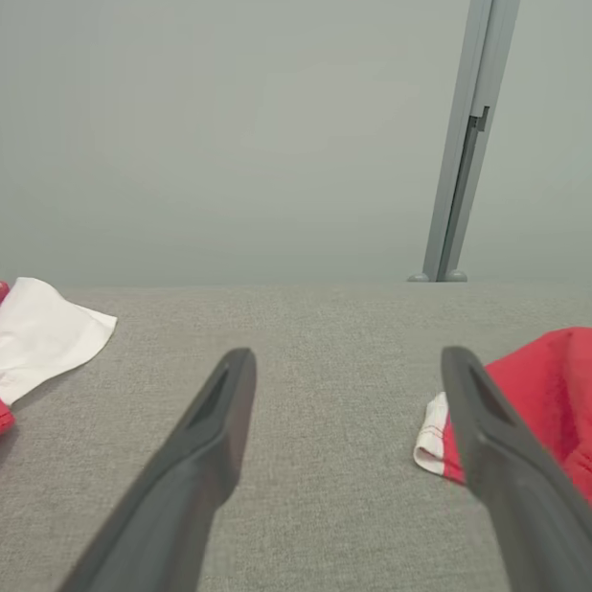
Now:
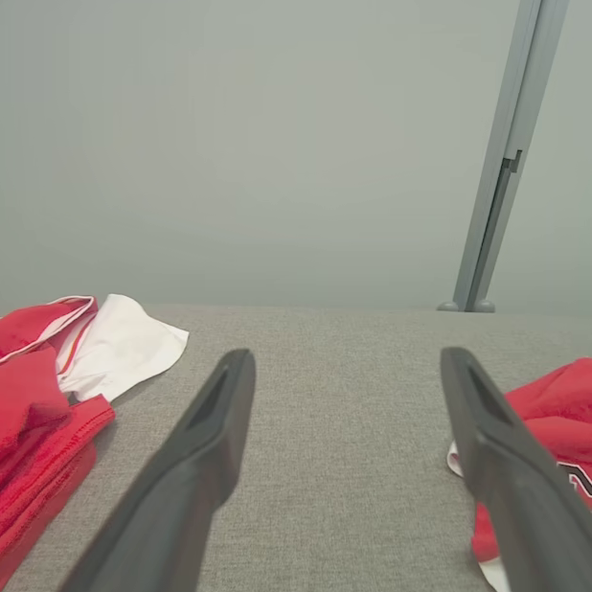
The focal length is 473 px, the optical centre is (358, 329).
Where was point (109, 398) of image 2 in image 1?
[9, 400]
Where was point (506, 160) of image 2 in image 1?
[472, 118]
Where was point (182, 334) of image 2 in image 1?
[108, 320]
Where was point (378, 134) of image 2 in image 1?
[333, 92]
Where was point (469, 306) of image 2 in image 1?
[440, 276]
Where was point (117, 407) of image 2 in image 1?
[19, 411]
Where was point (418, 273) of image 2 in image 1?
[384, 244]
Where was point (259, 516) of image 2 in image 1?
hidden
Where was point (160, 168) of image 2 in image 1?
[92, 136]
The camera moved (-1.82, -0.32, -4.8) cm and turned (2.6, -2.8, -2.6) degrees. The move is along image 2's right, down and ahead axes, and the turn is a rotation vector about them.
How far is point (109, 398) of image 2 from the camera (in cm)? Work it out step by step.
Match in image 1: (9, 400)
Lens distortion: too large to triangulate
Estimated depth ≈ 32.3 cm
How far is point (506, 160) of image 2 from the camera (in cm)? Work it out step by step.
Match in image 1: (472, 118)
Lens distortion: small
With the camera's turn undone = (472, 118) rotated by (-2.6, 2.8, 2.6) degrees = (503, 146)
Shift in y = 146 − 160 = -14 px
Pixels from centre = 146 − 329 = -183 px
Depth = (focal length × move down − pixels from centre × move ahead) / shift = (473 × (-0.32) − (-183) × (-4.8)) / (-14) = (-151.36 − 878.4) / (-14) = -1029.76 / (-14) = 73.6 cm
